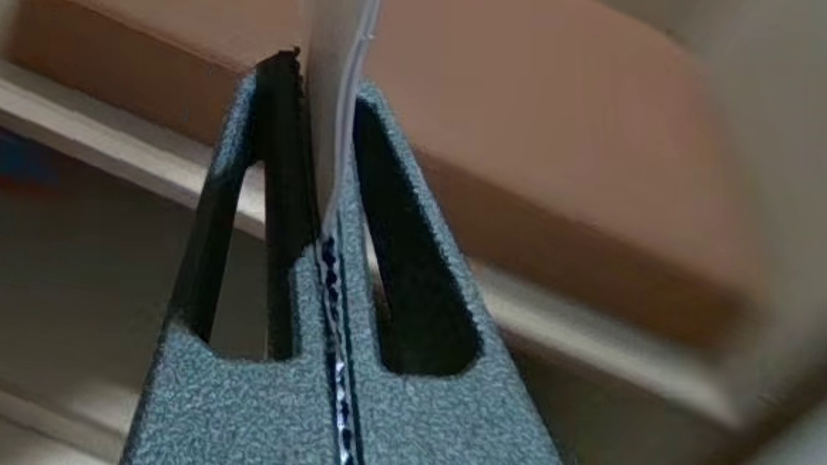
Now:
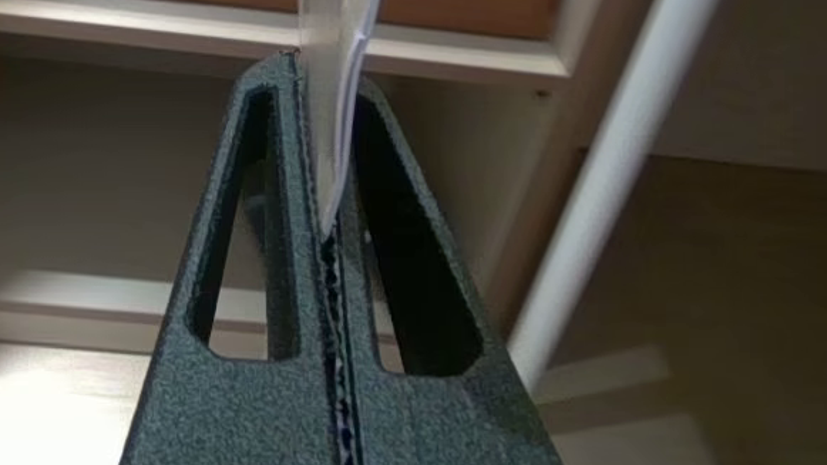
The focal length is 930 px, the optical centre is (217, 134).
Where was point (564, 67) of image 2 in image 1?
[724, 408]
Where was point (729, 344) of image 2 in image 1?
out of view
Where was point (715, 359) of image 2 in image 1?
out of view
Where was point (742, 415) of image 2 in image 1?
out of view
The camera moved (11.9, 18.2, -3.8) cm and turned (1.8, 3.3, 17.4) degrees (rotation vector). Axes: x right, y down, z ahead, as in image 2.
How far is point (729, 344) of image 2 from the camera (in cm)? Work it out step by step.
Same point in image 1: out of view, so can't triangulate
Depth by eye ≈ 118.1 cm
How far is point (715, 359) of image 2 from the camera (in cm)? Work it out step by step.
Same point in image 1: out of view, so can't triangulate
Depth by eye ≈ 116.0 cm
